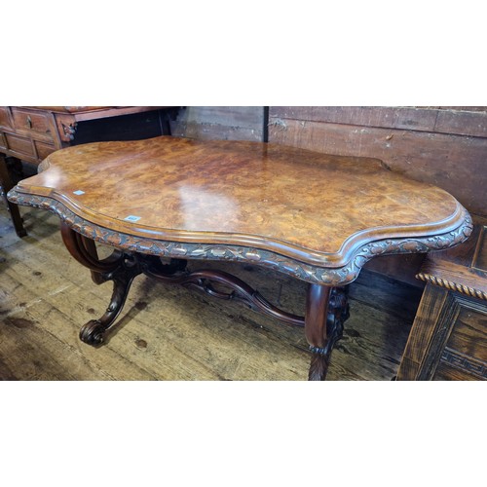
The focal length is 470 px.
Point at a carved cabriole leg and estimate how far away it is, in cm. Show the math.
Pixel: (101, 275)
Edge pixels: (93, 241), (101, 342)
Span in the image = √((101 − 93)² + (342 − 241)²) = 101 px
Real span ≈ 40.0 cm
Depth = focal length × real span ÷ span in the image = 470 × 40.0 ÷ 101 = 186.1 cm
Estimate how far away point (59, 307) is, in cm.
203.2
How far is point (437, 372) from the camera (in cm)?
139.3
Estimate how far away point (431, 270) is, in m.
1.300
